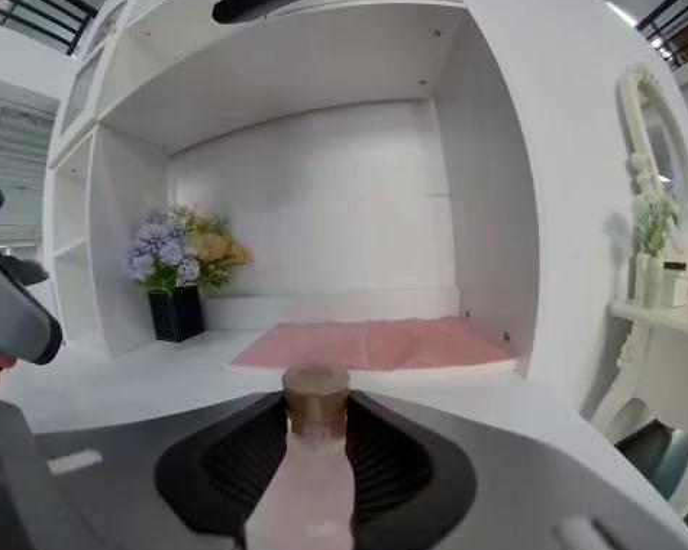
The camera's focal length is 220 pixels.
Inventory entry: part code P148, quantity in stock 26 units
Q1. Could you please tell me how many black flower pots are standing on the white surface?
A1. One

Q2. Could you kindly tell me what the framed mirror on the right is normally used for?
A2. Looking at one's reflection

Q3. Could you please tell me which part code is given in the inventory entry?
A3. P148

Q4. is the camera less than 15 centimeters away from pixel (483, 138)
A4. no

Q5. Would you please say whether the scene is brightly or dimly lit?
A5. Brightly lit

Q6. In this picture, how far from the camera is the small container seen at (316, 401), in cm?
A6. around 9.1 centimeters

